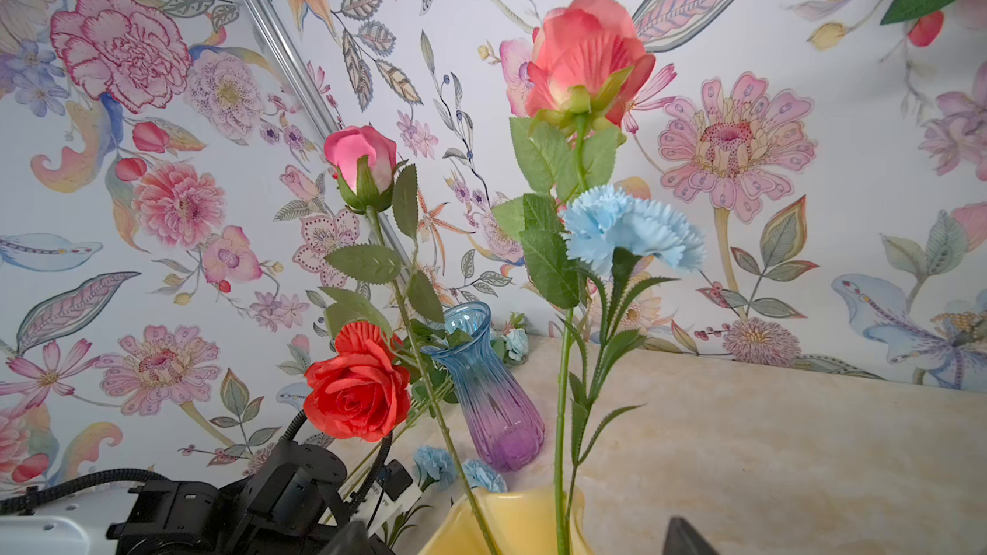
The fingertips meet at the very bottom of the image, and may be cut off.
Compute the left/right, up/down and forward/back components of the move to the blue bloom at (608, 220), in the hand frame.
4.3 cm right, 4.6 cm up, 12.7 cm forward
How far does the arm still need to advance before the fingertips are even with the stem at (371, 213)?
approximately 23.7 cm
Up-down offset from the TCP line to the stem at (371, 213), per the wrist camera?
2.6 cm up
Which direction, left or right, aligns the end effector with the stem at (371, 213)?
left
